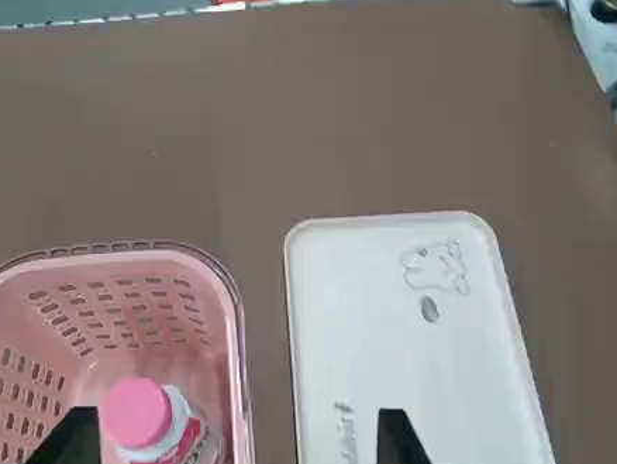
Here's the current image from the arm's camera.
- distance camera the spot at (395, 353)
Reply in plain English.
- About 530 millimetres from the camera.
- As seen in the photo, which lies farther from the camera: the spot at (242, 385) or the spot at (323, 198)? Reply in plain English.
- Looks like the spot at (323, 198).
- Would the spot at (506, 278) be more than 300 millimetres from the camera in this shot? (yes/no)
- yes
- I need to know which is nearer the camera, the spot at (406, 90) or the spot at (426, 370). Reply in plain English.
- Pretty sure it's the spot at (426, 370).
